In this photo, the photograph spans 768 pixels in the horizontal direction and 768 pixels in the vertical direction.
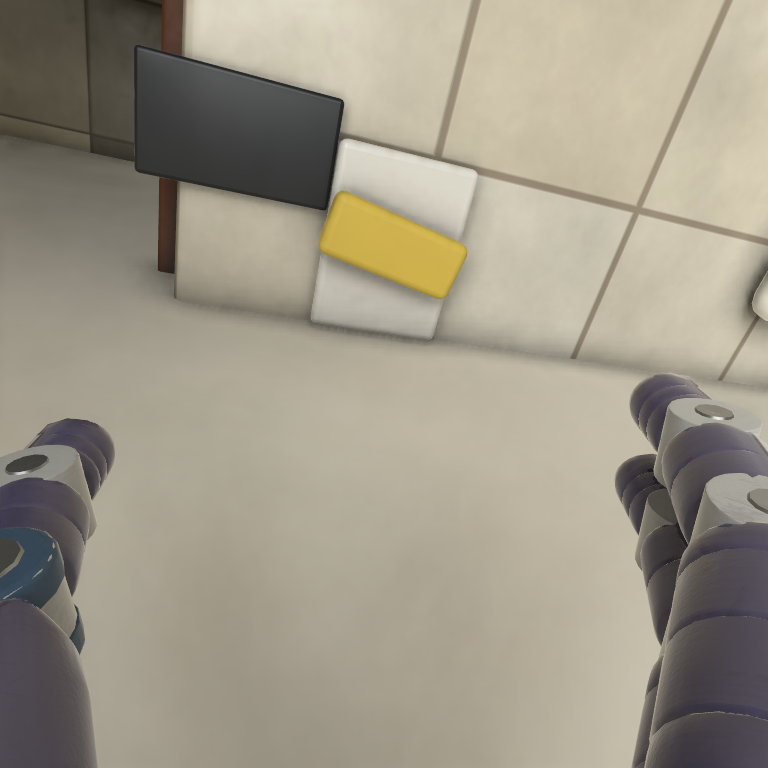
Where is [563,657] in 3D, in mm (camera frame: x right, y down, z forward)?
(76, 117, 207)

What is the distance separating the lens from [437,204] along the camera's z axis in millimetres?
445

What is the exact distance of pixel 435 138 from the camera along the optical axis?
43.2 cm

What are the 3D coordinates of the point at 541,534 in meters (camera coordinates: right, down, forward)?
(0.089, 0.085, 0.276)

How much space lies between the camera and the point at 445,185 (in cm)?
43.8

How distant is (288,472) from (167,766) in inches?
5.74

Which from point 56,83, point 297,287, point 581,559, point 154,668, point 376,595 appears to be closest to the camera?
point 154,668

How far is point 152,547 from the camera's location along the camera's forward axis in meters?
0.21

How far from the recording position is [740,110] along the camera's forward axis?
18.38 inches

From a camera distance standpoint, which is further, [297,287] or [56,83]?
[56,83]

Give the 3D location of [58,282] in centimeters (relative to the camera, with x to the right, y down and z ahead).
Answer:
(-29.2, -9.1, 43.7)

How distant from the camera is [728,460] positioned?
3.16 inches

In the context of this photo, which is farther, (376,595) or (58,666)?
(376,595)

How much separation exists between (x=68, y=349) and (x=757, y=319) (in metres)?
0.72

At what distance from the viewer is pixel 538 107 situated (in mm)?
434

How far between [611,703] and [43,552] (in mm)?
211

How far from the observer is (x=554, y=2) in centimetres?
39.9

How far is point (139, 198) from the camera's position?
81.6 centimetres

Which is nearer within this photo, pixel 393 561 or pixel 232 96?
pixel 393 561

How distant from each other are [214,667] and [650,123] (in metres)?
0.55

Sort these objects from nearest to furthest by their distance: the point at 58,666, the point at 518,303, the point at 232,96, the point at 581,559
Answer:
the point at 58,666 < the point at 581,559 < the point at 232,96 < the point at 518,303

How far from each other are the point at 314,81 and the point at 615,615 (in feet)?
1.40

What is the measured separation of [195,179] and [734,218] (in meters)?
0.54
